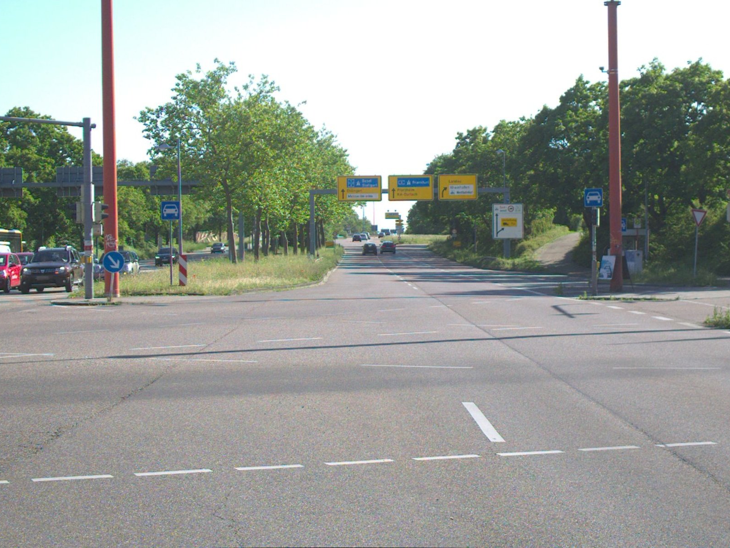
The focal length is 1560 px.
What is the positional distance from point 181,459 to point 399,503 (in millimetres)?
2459

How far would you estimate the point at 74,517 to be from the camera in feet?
30.3

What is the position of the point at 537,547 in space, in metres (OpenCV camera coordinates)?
(0.90, 1.42, 8.21)

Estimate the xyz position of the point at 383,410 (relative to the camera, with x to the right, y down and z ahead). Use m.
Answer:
(0.17, 1.30, 14.98)

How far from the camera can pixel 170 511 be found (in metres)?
9.37

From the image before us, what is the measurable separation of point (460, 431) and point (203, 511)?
427 centimetres

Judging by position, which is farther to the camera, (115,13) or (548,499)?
(115,13)

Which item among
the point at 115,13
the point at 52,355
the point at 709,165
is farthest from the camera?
the point at 709,165

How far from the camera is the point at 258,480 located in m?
10.6

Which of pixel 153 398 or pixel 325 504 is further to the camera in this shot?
pixel 153 398

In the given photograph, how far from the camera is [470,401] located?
622 inches

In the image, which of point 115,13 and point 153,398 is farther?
point 115,13

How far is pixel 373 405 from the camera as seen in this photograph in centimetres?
1538

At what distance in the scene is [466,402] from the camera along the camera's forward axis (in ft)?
51.5

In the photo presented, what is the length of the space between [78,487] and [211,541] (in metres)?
2.19

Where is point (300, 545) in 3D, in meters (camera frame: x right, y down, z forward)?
(-0.34, 1.44, 8.35)

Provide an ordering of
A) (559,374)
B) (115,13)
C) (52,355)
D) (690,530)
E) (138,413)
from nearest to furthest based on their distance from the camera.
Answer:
(690,530)
(138,413)
(559,374)
(52,355)
(115,13)

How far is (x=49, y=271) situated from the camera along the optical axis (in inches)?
2149

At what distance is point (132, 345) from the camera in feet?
79.5

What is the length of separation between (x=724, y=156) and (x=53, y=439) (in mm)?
63937

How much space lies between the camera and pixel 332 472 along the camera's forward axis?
1101cm

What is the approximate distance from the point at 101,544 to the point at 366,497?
6.96 feet

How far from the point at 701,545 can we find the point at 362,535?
1.81 m
